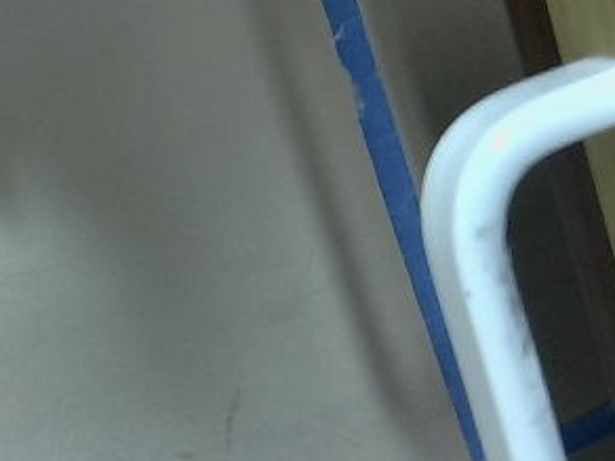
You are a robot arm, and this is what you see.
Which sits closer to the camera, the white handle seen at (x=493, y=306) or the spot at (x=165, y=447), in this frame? white handle seen at (x=493, y=306)
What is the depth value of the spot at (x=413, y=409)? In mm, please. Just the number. 308
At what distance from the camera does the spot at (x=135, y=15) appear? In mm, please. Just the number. 261
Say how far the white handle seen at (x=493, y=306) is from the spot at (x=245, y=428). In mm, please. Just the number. 144
